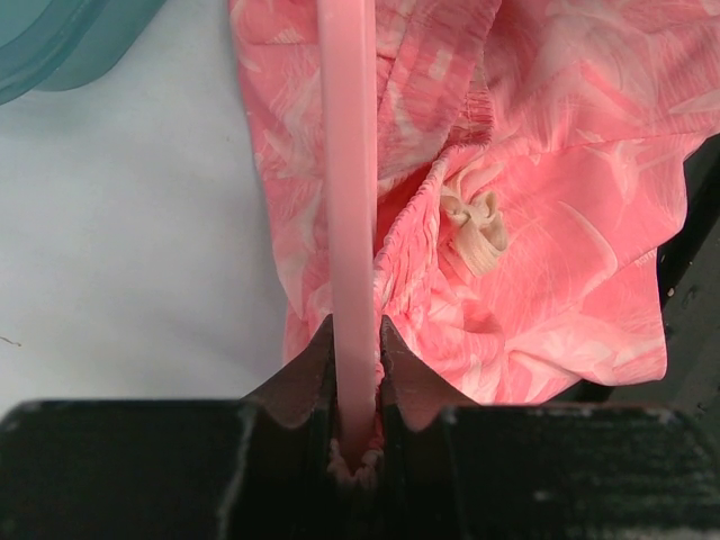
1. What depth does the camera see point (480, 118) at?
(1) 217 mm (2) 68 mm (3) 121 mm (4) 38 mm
1
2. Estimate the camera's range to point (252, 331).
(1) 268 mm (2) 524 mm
1
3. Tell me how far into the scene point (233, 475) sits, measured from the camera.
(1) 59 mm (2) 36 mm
2
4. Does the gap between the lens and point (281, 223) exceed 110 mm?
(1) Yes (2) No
1
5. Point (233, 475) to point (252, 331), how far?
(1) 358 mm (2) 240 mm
2
